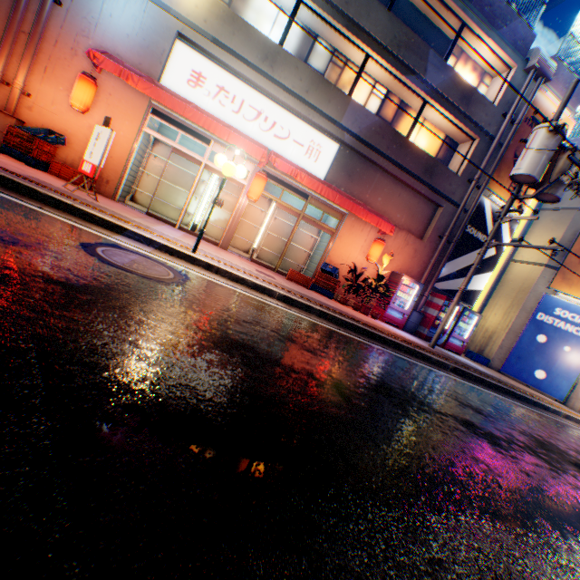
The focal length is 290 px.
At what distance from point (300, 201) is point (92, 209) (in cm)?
854

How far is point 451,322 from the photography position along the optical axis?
41.1 ft

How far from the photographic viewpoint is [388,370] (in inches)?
194

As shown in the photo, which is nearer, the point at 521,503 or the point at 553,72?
the point at 521,503

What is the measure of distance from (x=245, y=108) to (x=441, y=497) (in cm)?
1107

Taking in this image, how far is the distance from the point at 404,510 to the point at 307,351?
7.42 feet

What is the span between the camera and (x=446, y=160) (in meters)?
12.8

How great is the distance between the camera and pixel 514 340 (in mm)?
14492

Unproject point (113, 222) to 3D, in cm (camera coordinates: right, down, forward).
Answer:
(-325, -124, 534)

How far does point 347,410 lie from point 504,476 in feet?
5.68

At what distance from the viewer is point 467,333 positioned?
1296 centimetres

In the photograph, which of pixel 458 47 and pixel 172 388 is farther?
pixel 458 47

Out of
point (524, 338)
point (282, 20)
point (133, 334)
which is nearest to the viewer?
point (133, 334)

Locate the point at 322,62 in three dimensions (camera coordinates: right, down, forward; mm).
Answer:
(1189, -8391, 10719)

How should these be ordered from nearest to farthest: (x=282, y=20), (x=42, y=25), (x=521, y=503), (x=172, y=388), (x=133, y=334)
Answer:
(x=172, y=388), (x=133, y=334), (x=521, y=503), (x=42, y=25), (x=282, y=20)

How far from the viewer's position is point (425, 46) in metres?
10.5

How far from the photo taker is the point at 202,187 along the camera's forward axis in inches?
451

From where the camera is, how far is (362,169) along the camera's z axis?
1123 centimetres

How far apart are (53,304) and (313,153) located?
10.2 meters

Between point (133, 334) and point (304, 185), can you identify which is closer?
point (133, 334)

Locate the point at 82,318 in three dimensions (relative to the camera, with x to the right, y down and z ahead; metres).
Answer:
(-1.49, 0.20, 2.08)

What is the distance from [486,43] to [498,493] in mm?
15352

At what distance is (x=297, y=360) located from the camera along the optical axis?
3.32m
